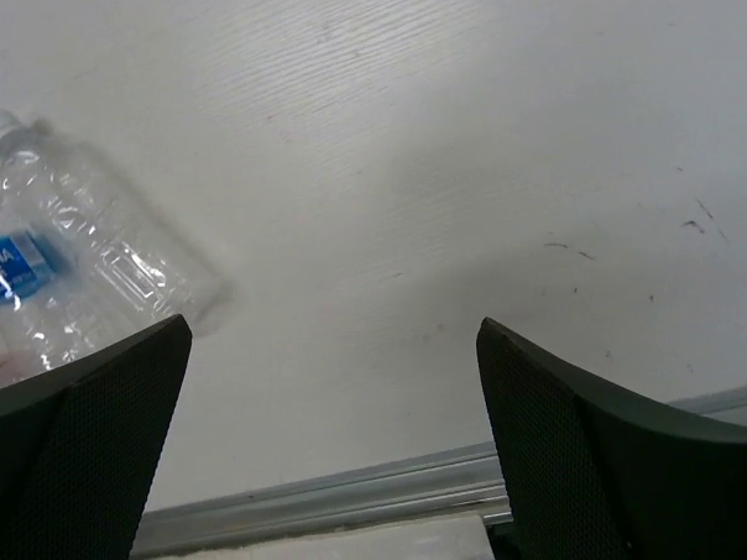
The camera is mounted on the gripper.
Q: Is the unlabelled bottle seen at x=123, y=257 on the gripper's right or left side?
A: Left, judging by the image.
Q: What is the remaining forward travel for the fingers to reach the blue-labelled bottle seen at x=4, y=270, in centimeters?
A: Roughly 14.9 cm.
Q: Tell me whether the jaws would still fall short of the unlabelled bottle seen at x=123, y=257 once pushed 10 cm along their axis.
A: Yes
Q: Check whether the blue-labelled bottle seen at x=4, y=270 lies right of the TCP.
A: No
